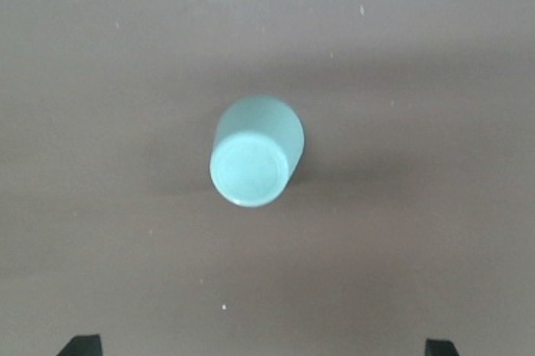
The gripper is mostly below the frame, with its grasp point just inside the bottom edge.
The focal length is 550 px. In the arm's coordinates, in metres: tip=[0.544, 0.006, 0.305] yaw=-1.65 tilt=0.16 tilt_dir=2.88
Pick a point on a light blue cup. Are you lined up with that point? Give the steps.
Light blue cup: pixel (259, 144)
Where the gripper would land: (297, 132)
Offset right in the image ≈ -0.024 m
Offset up in the image ≈ 0.005 m, after correcting for the viewing angle (in raw pixels, the point is below the landing spot)
Image right, in the arm's axes = (cos(yaw), sin(yaw)) = (cos(-1.65), sin(-1.65)) = (-0.079, -0.997)
Image up, in the arm's axes = (-sin(yaw), cos(yaw)) = (0.997, -0.079)
Move = offset right * image right + offset up * image up = -0.024 * (-0.079, -0.997) + 0.005 * (0.997, -0.079) = (0.007, 0.024) m
New position = tip + move = (0.544, 0.006) + (0.007, 0.024) = (0.551, 0.030) m
Length of the move = sqrt(0.007^2 + 0.024^2) = 0.025 m
Lined up (within 0.02 m)? 0.025 >= 0.02, so no
